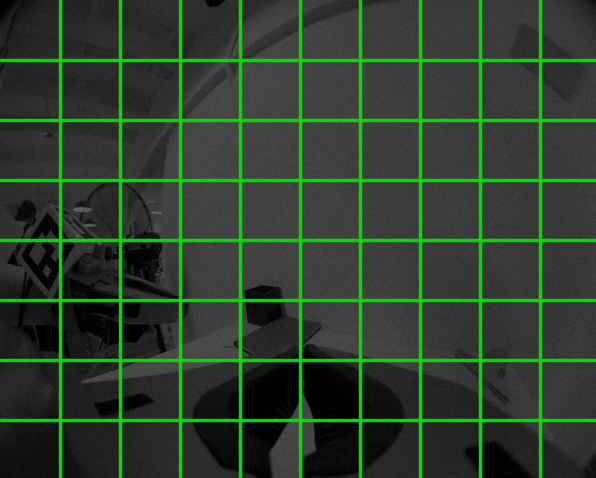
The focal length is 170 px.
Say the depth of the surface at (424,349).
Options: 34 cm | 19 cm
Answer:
34 cm
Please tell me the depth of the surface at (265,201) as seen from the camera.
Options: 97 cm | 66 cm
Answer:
66 cm
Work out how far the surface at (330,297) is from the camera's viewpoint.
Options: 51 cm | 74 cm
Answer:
51 cm
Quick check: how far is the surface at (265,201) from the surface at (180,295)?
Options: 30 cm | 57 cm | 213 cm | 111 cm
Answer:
111 cm
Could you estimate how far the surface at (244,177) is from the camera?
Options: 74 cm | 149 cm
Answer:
74 cm
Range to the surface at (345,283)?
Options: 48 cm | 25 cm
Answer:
48 cm
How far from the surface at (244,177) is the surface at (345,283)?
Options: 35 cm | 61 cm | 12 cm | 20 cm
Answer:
61 cm
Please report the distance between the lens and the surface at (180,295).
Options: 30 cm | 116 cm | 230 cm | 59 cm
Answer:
116 cm
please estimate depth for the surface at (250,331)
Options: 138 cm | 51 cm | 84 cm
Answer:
51 cm
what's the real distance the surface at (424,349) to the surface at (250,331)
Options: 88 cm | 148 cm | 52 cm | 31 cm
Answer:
52 cm
